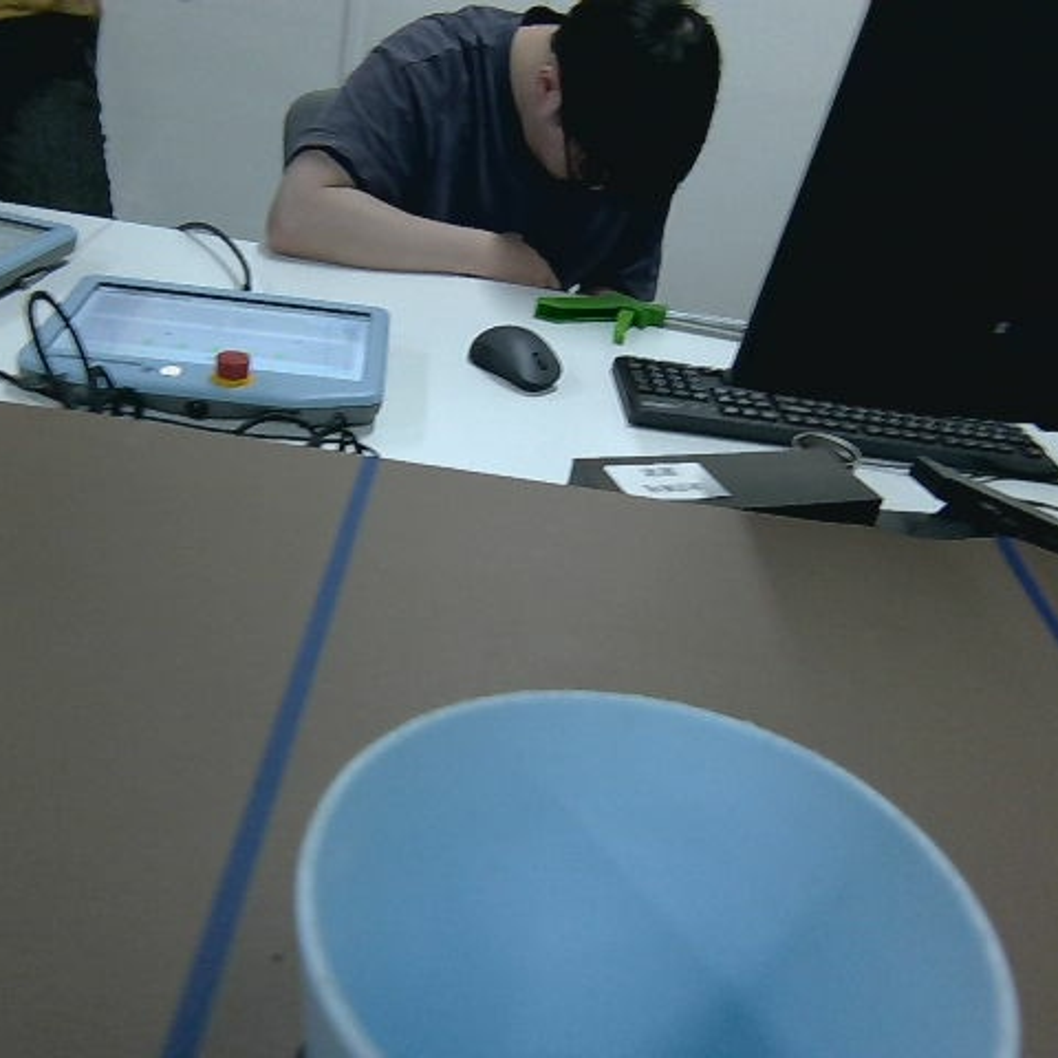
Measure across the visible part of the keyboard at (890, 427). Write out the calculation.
Real size: about 43.6 cm
Edges: (618, 388), (1044, 450)
Apparent size = sqrt((1044 - 618)^2 + (450 - 388)^2) = 430 px
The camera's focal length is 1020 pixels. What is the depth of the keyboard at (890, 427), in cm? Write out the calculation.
Distance = focal length * real size / apparent size = 1020 * 43.6 / 430 = 103.4 cm
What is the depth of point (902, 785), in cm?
43.4
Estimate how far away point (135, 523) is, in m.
0.511
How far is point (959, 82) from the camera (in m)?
0.596
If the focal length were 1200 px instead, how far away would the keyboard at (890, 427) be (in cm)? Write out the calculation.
Distance = focal length * real size / apparent size = 1200 * 43.6 / 430 = 121.7 cm
